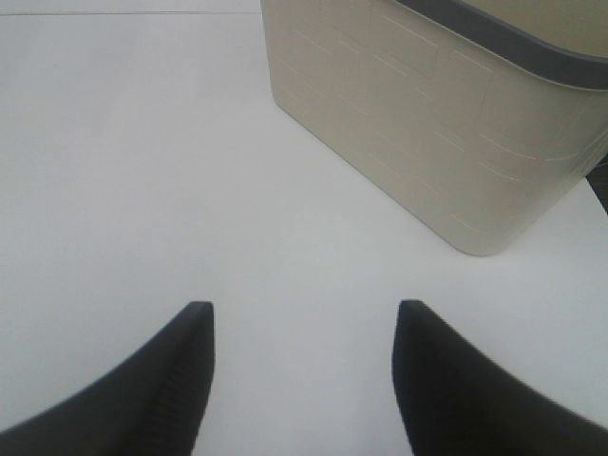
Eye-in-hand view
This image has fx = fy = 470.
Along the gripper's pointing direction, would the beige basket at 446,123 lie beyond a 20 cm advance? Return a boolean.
true
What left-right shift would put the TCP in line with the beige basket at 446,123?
right by 0.108 m
